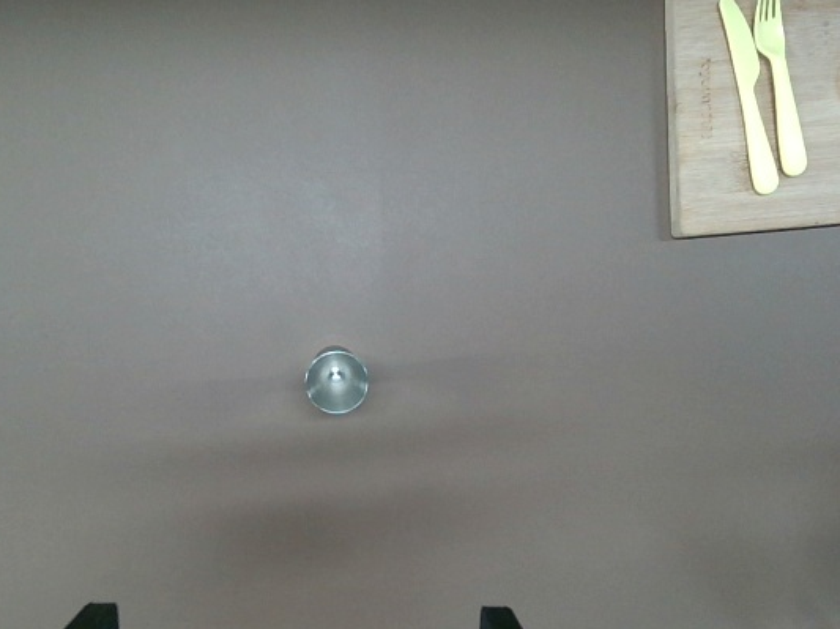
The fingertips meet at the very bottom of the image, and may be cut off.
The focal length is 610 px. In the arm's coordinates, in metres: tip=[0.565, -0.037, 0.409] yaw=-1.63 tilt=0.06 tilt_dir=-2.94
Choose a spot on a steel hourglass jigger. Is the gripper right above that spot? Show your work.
Steel hourglass jigger: at (336, 382)
Going straight down, the gripper lands at: (323, 388)
Error right in the picture ~ 0.013 m
Error up in the picture ~ 0.007 m
Picture right, in the arm's axes = (cos(yaw), sin(yaw)) = (cos(-1.63), sin(-1.63)) = (-0.059, -0.998)
Picture up, in the arm's axes = (-sin(yaw), cos(yaw)) = (0.998, -0.059)
Move = error right * picture right + error up * picture up = 0.013 * (-0.059, -0.998) + 0.007 * (0.998, -0.059) = (0.006, -0.013) m
New position = tip + move = (0.565, -0.037) + (0.006, -0.013) = (0.571, -0.050) m
Length of the move = sqrt(0.006**2 + (-0.013)**2) = 0.014 m
Lined up (within 0.02 m)? 0.014 < 0.02, so yes
